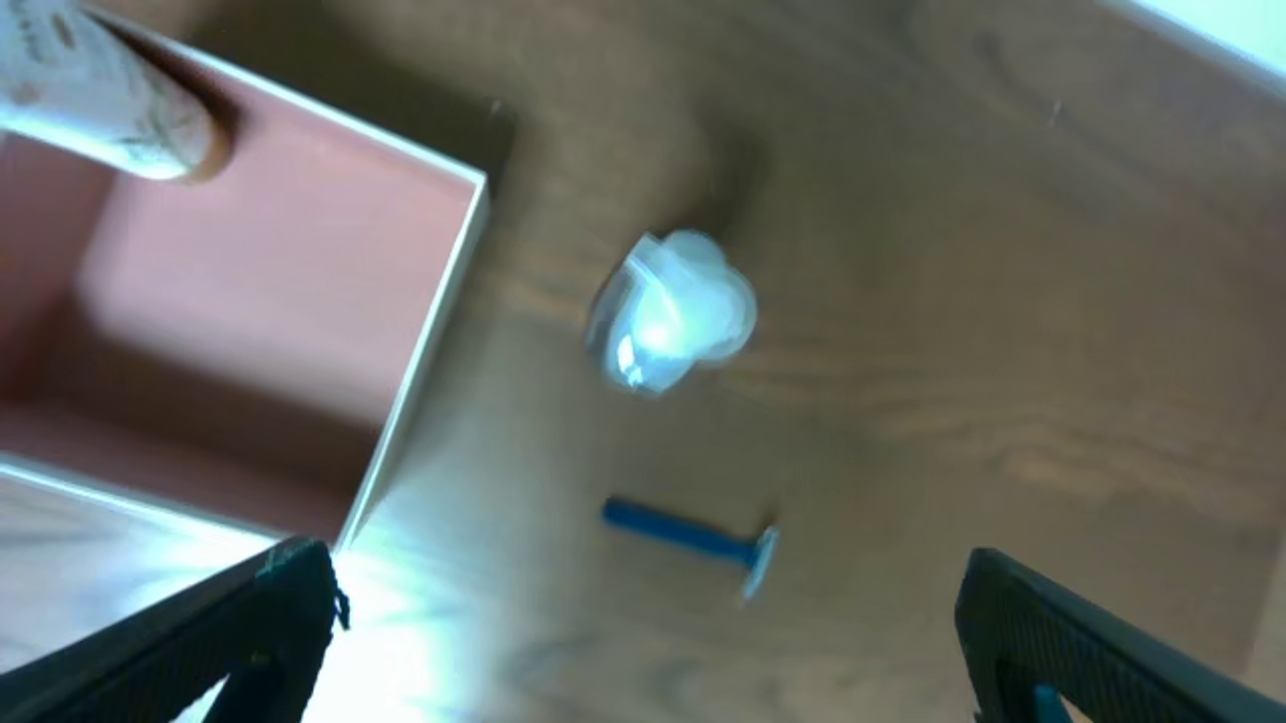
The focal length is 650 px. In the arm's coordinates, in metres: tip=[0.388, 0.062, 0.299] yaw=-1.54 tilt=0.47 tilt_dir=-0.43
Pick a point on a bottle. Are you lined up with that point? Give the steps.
Bottle: pixel (91, 101)
Where the gripper would land: (527, 411)
Error right in the image ~ -0.166 m
Error up in the image ~ 0.129 m
Image right, in the arm's axes = (cos(yaw), sin(yaw)) = (cos(-1.54), sin(-1.54)) = (0.031, -1.000)
Image up, in the arm's axes = (-sin(yaw), cos(yaw)) = (1.000, 0.031)
Move = error right * image right + error up * image up = -0.166 * (0.031, -1.000) + 0.129 * (1.000, 0.031) = (0.124, 0.170) m
Goal = tip + move = (0.388, 0.062) + (0.124, 0.170) = (0.512, 0.232) m
Distance to move = sqrt(0.124**2 + 0.170**2) = 0.210 m
Lined up (within 0.02 m)? 0.210 >= 0.02, so no
